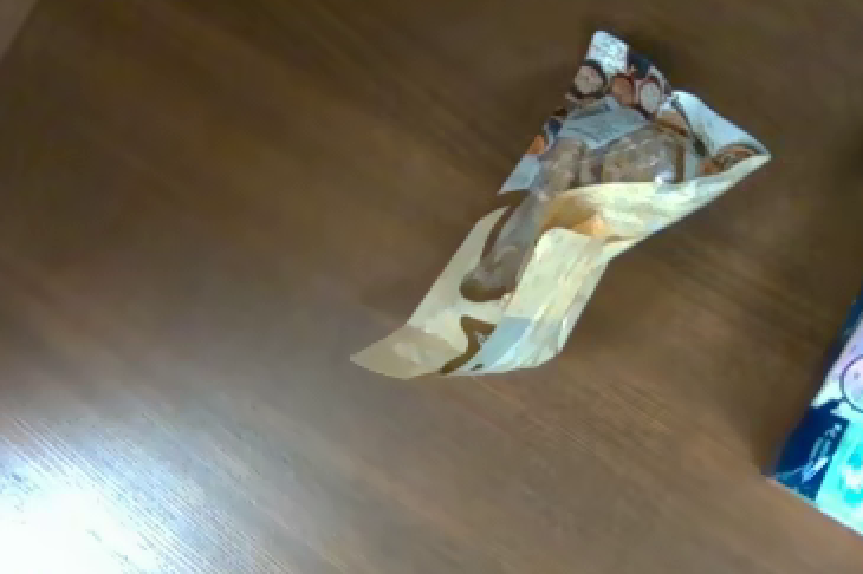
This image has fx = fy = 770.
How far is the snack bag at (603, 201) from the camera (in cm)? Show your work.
Actual size ≈ 16.6 cm
Endpoints: (475, 372), (685, 92)
Size in pixels = √((685 - 475)² + (372 - 92)²) = 350 px
Depth = focal length · actual size / size in pixels = 770 · 16.6 / 350 = 36.5 cm
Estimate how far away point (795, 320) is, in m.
0.397
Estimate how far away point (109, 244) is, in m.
0.464
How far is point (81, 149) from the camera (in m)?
0.473
